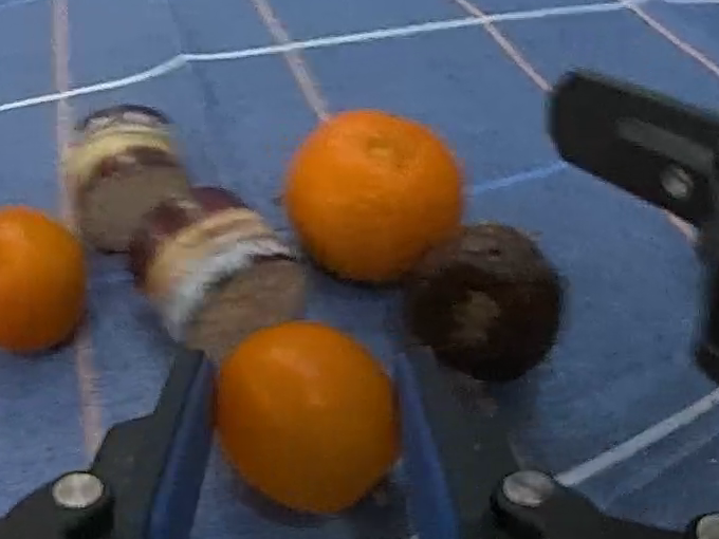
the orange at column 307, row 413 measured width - 3.7 centimetres.
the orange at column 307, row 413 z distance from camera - 11.0 centimetres.
